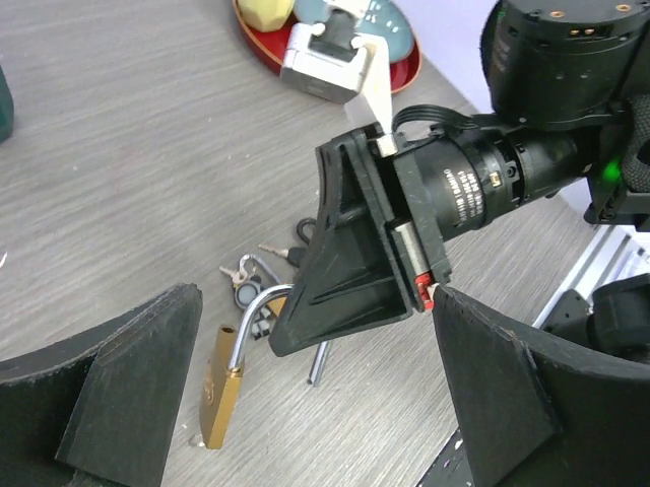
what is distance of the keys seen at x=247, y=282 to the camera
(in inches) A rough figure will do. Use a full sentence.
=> Seen from the camera, the keys seen at x=247, y=282 lies at a depth of 15 in.
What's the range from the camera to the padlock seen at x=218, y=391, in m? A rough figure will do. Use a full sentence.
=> The camera sees the padlock seen at x=218, y=391 at a depth of 0.23 m.
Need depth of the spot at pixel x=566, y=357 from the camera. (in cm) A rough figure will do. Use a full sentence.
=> From where the picture was taken, the spot at pixel x=566, y=357 is about 8 cm away.
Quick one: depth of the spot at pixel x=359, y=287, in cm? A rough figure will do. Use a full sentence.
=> Looking through the camera, the spot at pixel x=359, y=287 is about 21 cm away.
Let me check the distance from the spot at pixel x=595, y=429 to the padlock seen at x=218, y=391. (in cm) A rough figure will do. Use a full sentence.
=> A straight line from the spot at pixel x=595, y=429 to the padlock seen at x=218, y=391 would be 21 cm long.
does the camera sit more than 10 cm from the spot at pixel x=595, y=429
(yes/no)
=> No.
